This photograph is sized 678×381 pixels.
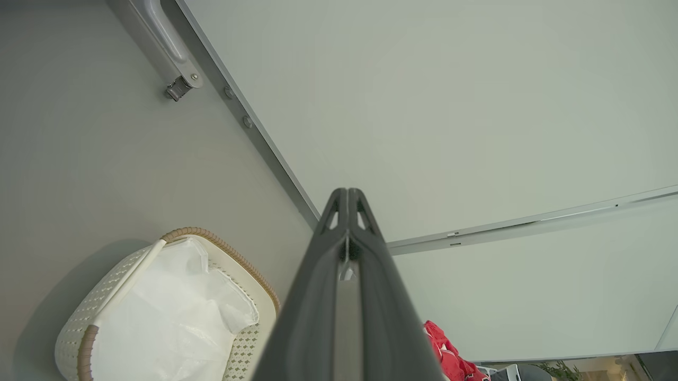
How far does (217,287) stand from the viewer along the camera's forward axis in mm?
524

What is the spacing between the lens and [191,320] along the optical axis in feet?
1.57

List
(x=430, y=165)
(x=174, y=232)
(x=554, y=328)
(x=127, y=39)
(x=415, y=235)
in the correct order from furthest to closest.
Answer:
(x=554, y=328) > (x=415, y=235) > (x=430, y=165) > (x=127, y=39) > (x=174, y=232)

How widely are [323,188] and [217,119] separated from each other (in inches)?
15.18

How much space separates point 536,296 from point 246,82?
134.6 centimetres

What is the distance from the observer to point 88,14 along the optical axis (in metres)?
0.49

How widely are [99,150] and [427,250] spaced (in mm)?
986

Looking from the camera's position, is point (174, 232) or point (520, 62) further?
point (520, 62)

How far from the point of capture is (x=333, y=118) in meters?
0.74

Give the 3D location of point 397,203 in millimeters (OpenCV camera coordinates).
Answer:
(190, 15, 881)

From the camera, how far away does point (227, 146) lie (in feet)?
2.49

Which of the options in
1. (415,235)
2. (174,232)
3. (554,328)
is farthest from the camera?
(554,328)

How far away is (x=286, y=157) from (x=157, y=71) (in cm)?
39.8

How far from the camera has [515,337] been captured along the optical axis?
48.99 inches

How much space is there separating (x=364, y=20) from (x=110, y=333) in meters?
0.75

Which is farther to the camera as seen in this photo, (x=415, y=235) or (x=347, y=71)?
(x=415, y=235)

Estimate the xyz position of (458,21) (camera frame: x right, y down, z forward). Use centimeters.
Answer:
(25.7, -38.9, 55.4)

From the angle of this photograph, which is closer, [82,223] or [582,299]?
[82,223]

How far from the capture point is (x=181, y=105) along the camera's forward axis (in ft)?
2.13

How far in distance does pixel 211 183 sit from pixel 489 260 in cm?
98.7

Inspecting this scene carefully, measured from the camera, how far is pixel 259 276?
52.3 cm

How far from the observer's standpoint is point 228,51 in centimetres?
66.9

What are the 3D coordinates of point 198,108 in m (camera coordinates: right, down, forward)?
(-0.388, -0.248, 0.696)
